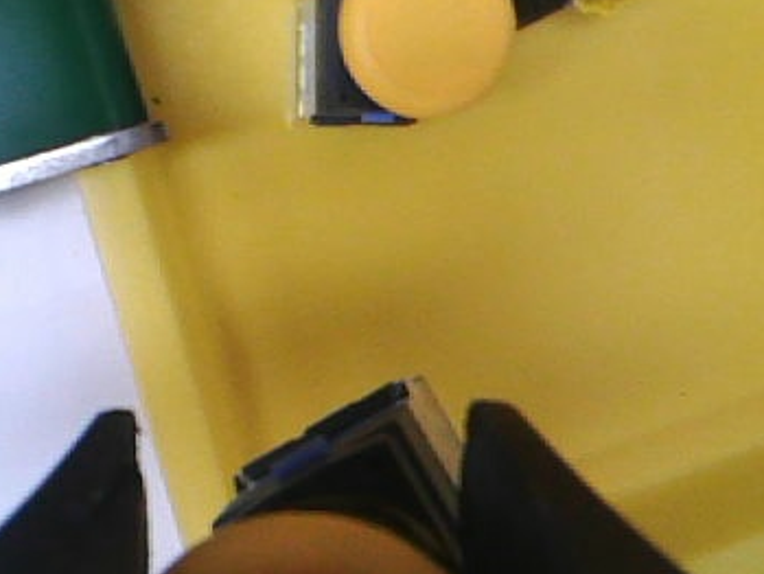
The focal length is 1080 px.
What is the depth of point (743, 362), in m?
0.323
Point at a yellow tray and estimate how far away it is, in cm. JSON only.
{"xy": [710, 239], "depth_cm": 32.1}
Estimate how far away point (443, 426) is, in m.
0.132
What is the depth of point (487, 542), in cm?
10.3
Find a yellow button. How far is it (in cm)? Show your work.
Pixel: (427, 5)
Edge pixels: (340, 28), (513, 28)
Span in pixels = 513 - 340 = 173 px
Physical span ≈ 3.7 cm
Depth = focal length · physical span / span in pixels = 1080 · 3.7 / 173 = 23.1 cm
